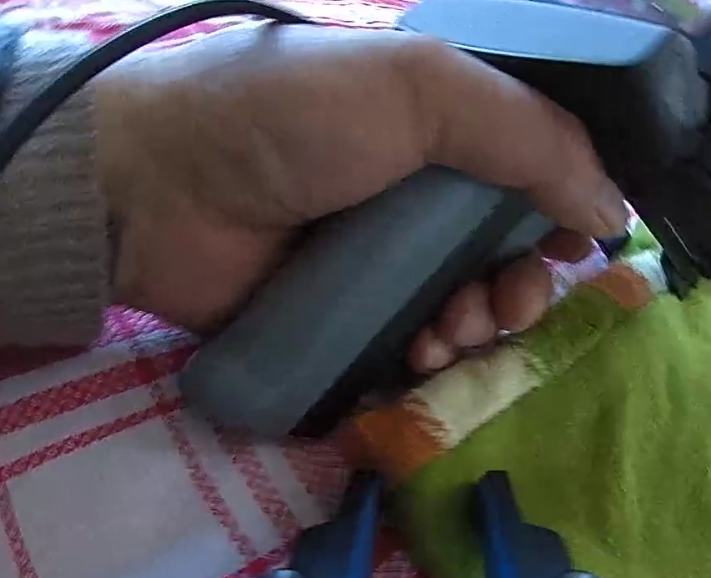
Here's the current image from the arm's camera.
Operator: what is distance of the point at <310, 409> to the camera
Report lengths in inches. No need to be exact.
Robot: 5 inches
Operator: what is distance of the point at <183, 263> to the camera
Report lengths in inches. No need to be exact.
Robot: 4 inches
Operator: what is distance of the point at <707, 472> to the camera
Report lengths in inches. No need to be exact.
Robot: 5 inches
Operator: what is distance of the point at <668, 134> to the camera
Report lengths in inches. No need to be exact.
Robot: 4 inches
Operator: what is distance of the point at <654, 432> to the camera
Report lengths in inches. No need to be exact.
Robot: 5 inches
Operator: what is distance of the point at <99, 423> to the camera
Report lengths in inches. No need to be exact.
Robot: 4 inches
